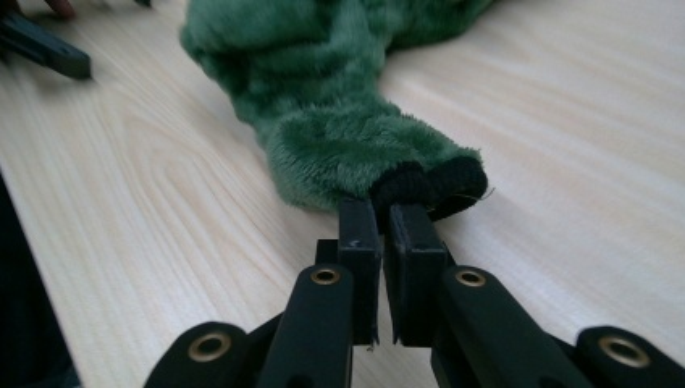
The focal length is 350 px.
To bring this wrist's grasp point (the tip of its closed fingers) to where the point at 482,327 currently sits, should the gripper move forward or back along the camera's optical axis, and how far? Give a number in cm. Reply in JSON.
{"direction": "back", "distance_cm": 5.8}

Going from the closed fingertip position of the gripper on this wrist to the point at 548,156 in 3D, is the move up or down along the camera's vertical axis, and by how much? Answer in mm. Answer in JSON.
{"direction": "up", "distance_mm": 23}

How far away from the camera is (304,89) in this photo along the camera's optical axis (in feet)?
0.536

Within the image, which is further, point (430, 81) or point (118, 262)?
point (430, 81)

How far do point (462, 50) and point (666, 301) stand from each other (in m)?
0.142

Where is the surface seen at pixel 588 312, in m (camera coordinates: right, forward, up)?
(0.082, 0.115, -0.039)

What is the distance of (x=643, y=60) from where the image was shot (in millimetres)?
168

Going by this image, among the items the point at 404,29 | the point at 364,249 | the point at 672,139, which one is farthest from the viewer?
the point at 404,29

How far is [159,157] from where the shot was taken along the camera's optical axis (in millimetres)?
183

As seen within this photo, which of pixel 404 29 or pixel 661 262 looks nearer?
pixel 661 262

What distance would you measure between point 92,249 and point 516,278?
0.179m

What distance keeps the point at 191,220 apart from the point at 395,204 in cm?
10.7

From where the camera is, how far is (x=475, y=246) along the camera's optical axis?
0.133 meters

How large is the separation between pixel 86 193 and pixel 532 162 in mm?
214

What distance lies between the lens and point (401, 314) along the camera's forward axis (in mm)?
74

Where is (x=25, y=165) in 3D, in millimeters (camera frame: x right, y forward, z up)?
(-179, 197, 16)

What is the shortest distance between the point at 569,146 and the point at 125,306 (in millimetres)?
197

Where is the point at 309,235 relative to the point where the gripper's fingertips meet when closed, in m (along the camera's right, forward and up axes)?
(-0.022, 0.034, -0.011)

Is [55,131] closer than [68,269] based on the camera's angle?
No

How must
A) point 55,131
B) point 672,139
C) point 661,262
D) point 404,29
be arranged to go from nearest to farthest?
point 661,262 → point 672,139 → point 404,29 → point 55,131

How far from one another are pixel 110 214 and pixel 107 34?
6.73 inches

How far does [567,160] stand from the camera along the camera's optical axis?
0.146m

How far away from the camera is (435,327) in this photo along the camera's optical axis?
0.072 meters

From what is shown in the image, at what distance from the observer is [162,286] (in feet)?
0.472

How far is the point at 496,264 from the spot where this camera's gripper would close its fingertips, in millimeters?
54

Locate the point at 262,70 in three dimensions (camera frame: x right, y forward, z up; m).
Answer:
(-0.037, 0.164, 0.058)

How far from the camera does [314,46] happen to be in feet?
0.533
